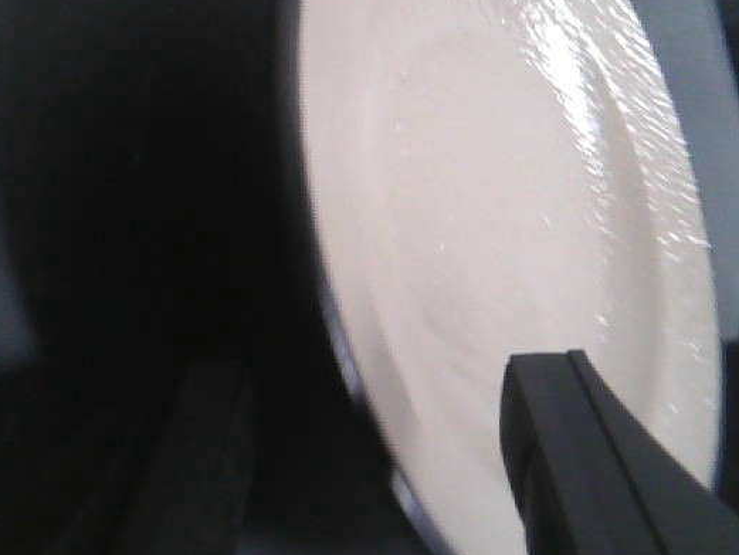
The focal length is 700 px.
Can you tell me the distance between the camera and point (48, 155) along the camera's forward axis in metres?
0.123

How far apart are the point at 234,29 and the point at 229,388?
3.78 inches

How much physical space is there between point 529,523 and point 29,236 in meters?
0.090

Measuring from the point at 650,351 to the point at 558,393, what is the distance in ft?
0.542

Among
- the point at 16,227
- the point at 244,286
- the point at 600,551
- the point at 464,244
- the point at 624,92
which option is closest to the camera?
the point at 600,551

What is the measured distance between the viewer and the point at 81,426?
120 mm

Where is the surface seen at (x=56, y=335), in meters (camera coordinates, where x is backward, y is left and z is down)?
(-0.120, 0.052, 0.010)

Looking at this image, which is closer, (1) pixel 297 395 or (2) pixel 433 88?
(1) pixel 297 395

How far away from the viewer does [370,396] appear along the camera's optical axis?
0.121 m

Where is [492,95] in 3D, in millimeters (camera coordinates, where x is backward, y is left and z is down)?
(-213, -38, -56)

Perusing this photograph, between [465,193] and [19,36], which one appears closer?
[19,36]

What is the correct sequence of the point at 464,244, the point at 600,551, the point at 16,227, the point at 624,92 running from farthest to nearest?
the point at 624,92 > the point at 464,244 > the point at 16,227 > the point at 600,551

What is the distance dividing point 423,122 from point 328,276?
0.265 feet

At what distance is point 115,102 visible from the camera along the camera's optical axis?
134 millimetres

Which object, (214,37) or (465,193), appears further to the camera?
(465,193)

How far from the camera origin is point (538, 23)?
0.233m

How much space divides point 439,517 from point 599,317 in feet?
0.432

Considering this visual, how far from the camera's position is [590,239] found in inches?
9.58

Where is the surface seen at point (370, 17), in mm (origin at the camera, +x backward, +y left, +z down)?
(-159, 0, -60)

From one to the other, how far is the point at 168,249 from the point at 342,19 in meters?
0.059

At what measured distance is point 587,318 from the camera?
0.232 m

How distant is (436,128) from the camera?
0.613 feet

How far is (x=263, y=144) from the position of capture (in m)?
0.154
